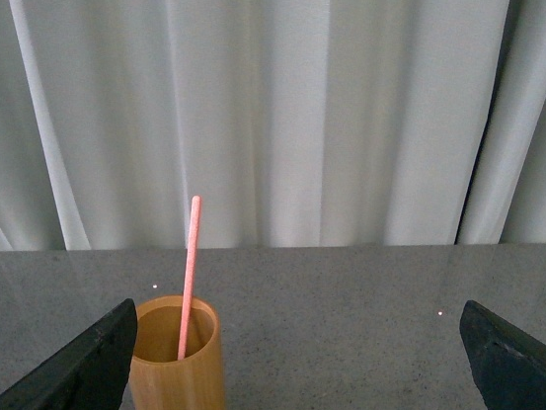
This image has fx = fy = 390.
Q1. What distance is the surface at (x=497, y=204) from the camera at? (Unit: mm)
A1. Its depth is about 635 mm.

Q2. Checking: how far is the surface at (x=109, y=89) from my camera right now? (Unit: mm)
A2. Close to 544 mm.

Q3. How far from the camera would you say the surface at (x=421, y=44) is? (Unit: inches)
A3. The camera is 20.7 in from the surface at (x=421, y=44).

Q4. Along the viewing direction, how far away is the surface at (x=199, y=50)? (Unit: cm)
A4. Somewhere near 50.2 cm.

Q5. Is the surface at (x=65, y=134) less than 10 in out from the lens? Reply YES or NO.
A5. NO

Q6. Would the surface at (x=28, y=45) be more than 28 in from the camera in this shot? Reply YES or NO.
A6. NO

